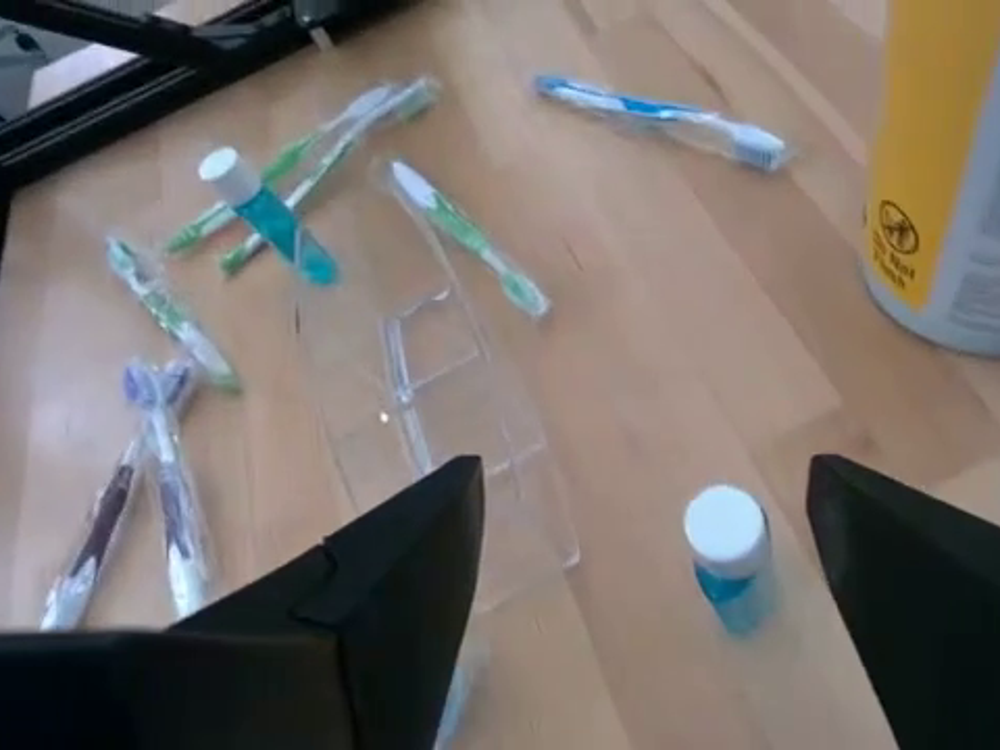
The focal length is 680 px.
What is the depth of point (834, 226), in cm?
34.1
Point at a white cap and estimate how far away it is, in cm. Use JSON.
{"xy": [726, 517], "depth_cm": 19.3}
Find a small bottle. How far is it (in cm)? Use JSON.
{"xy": [226, 169], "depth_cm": 34.1}
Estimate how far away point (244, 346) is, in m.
0.404
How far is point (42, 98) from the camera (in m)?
0.624
